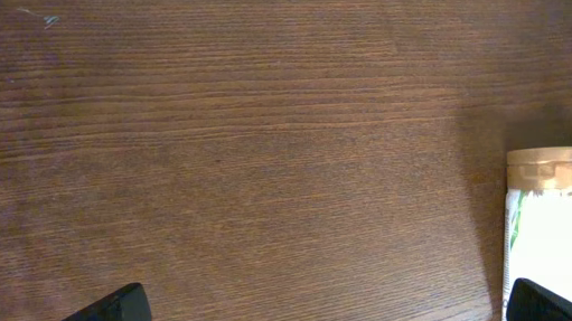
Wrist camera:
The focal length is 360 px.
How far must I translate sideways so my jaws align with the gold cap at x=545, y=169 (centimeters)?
right 14.1 centimeters
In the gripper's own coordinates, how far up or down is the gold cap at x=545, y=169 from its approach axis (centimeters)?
down 3.0 centimeters
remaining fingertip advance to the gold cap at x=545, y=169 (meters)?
approx. 0.144 meters
